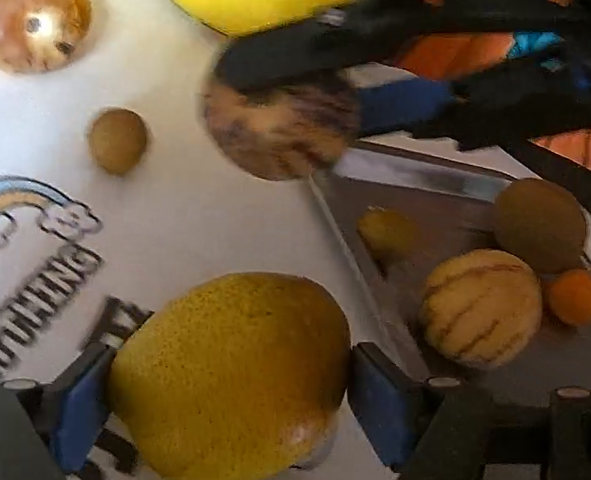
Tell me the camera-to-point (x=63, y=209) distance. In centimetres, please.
around 20.7 cm
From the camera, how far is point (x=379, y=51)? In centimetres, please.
around 15.2 cm
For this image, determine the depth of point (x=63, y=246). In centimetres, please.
around 19.4 cm
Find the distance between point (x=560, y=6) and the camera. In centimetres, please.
around 13.3 cm
